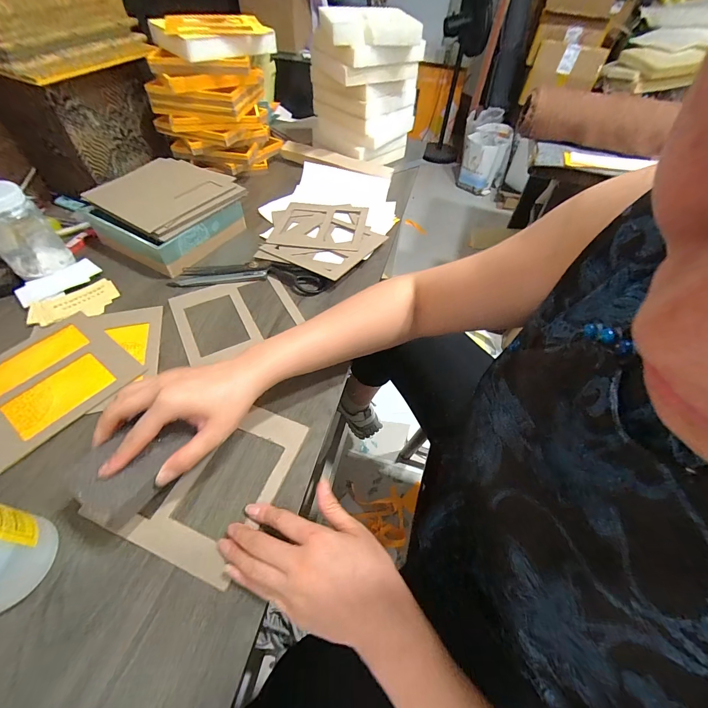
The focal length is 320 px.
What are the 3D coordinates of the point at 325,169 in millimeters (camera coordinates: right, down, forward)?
(-64, -416, 730)

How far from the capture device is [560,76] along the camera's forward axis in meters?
1.87

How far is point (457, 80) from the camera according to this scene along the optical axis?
2195mm

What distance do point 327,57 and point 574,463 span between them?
0.83 meters

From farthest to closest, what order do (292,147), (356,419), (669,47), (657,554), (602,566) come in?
1. (669,47)
2. (356,419)
3. (292,147)
4. (602,566)
5. (657,554)

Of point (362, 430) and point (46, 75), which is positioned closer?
point (46, 75)

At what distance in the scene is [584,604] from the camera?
0.634 feet

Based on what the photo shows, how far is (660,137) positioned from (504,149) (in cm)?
149.5

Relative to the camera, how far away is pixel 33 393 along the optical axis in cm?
39.5

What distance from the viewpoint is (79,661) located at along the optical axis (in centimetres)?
25.7

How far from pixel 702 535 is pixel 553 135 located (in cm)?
108.7

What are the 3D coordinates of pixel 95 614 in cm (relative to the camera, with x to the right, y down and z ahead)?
(-22.0, 22.1, 27.5)

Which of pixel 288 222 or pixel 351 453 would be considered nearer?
pixel 288 222

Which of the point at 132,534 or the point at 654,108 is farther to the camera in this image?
the point at 654,108

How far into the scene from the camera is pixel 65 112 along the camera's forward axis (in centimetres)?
53.0

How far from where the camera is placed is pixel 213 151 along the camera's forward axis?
68.2cm

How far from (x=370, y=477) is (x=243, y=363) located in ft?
2.77

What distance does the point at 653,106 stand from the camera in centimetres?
79.5

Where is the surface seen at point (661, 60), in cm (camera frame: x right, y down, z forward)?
(147.1, -140.0, 154.8)

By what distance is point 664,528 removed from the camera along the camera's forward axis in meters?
0.16

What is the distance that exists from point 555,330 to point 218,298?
458mm

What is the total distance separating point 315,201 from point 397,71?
0.31 metres

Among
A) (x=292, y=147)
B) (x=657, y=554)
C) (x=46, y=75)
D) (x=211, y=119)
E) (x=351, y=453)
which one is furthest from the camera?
(x=351, y=453)
